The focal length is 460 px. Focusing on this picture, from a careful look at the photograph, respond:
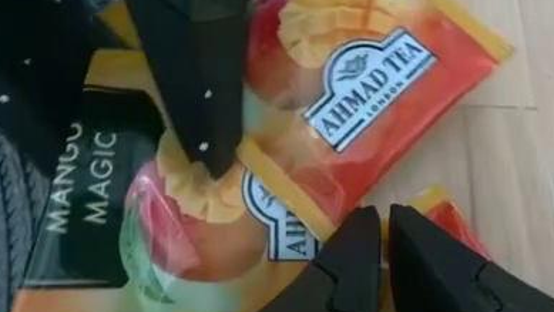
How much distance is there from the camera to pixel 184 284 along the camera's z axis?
97 millimetres

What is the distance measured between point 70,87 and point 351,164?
0.219ft

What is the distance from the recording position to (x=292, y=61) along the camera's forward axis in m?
0.105

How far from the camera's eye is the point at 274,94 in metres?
0.103

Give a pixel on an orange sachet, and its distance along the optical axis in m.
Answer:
(373, 90), 0.104 m

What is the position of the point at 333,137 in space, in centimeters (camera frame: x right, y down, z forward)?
(1.3, -0.4, 10.2)

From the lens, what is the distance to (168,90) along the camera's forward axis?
0.096 meters

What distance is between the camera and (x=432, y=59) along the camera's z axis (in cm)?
10.5

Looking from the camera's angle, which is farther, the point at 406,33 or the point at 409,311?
the point at 406,33

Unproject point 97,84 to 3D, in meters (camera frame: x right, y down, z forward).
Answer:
(-0.039, -0.016, 0.107)

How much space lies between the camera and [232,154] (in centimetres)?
10.1

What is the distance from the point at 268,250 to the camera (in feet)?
0.320

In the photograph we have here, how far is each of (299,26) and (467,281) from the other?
67 millimetres

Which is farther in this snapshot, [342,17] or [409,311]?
[342,17]

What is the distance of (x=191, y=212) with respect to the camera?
0.099 metres

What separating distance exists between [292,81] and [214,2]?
0.024 m

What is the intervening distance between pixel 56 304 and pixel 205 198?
34 mm
